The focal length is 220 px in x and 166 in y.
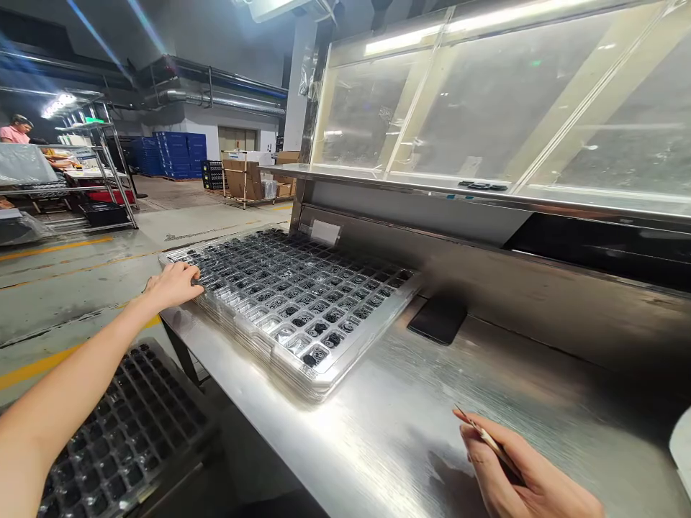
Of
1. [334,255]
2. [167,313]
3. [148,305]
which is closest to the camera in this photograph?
[148,305]

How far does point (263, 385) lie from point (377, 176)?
1.994 ft

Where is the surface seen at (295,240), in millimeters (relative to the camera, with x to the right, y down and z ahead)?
(-159, -81, 735)

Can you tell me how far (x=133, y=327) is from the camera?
0.874 ft

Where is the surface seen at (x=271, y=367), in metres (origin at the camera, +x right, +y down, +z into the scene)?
(-0.125, 0.253, 0.381)

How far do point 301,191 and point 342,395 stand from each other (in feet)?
2.186

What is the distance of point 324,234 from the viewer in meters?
0.745

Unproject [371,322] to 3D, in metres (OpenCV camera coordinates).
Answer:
(0.044, 0.158, 0.466)

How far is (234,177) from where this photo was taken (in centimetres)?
344.0

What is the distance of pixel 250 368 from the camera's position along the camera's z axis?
36.6 centimetres

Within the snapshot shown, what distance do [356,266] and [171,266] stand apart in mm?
464

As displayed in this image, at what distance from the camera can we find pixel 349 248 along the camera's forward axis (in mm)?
734

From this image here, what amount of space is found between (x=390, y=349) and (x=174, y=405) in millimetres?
645

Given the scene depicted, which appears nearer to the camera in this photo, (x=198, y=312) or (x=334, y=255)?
(x=198, y=312)

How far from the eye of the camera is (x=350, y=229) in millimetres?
709

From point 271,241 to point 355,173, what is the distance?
345mm

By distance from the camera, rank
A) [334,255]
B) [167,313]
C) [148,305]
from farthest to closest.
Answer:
[334,255]
[167,313]
[148,305]

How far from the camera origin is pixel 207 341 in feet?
1.261

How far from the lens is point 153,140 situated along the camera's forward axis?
4911 mm

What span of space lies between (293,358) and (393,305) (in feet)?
0.868

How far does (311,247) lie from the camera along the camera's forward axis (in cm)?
70.4

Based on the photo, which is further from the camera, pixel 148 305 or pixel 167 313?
pixel 167 313
